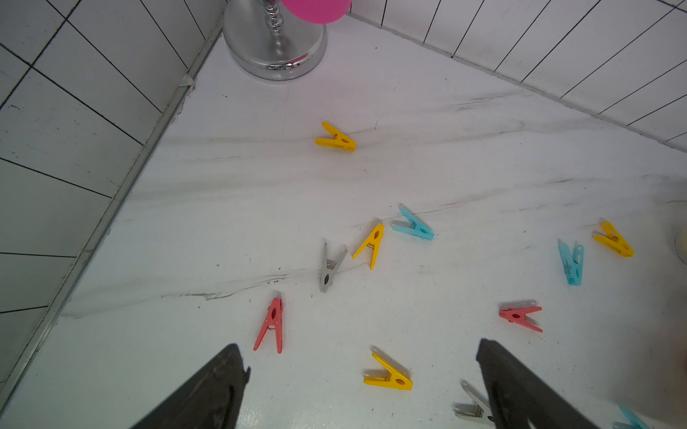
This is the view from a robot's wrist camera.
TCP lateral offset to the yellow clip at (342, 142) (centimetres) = 1.5 to the left
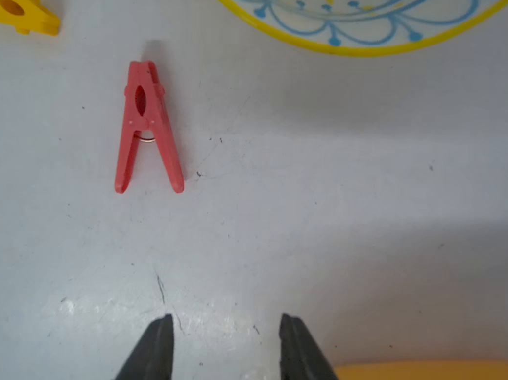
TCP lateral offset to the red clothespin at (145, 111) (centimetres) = 3.7 to the left
